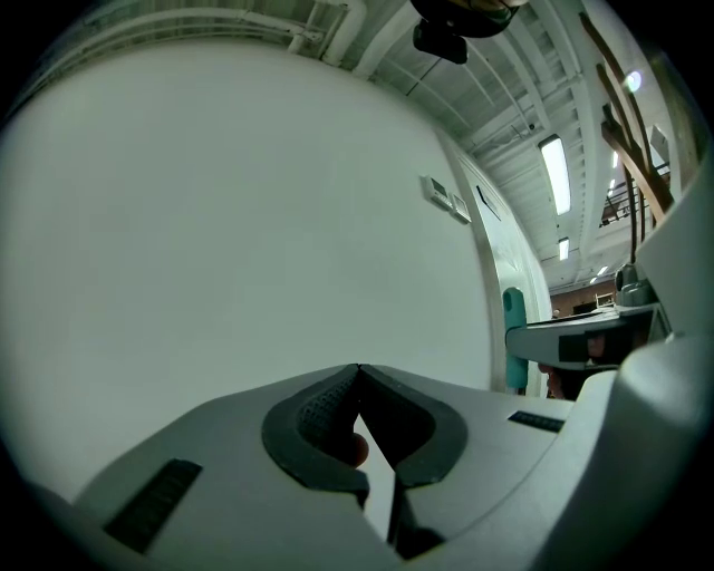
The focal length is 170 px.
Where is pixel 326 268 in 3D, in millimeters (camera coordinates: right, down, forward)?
(-44, -23, 225)

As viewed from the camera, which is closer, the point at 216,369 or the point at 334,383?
the point at 334,383

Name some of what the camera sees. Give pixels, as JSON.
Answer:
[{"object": "teal handle", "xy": [514, 307]}]

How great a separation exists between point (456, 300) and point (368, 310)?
0.835 ft

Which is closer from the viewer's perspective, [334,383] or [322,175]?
[334,383]

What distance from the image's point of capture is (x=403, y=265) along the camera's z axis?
30.0 cm

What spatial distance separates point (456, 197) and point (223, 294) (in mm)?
686

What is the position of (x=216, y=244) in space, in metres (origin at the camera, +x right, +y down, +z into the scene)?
(-0.167, -0.048, 0.162)

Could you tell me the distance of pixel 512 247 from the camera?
96.8 centimetres

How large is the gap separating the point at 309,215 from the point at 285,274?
0.097 meters

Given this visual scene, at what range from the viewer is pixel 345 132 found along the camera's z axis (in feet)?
1.057

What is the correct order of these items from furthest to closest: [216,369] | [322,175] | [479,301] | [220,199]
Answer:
1. [479,301]
2. [322,175]
3. [220,199]
4. [216,369]

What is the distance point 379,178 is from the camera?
0.331m

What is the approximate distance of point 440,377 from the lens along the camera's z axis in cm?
28.8

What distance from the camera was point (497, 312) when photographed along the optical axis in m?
0.479

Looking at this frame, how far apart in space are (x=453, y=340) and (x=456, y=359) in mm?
45

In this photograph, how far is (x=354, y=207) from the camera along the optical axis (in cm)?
27.4

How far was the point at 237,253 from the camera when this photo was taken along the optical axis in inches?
6.78
